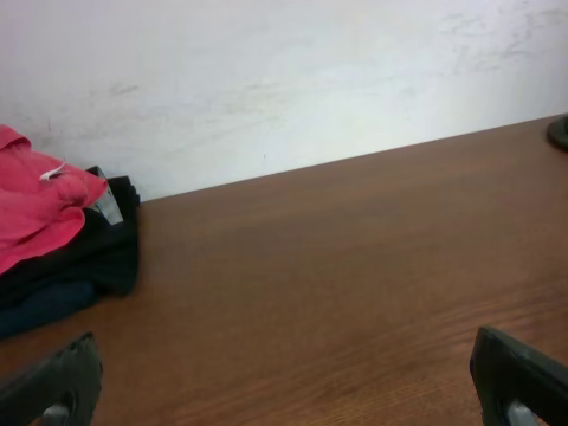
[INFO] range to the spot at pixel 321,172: 63.3 cm
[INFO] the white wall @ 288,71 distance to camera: 58.1 cm
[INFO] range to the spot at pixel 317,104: 61.5 cm
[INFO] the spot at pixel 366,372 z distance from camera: 29.3 cm
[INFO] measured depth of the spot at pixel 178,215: 55.4 cm
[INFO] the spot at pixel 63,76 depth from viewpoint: 50.7 cm
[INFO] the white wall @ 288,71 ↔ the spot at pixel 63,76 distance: 30.8 cm
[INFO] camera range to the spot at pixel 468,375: 27.9 cm
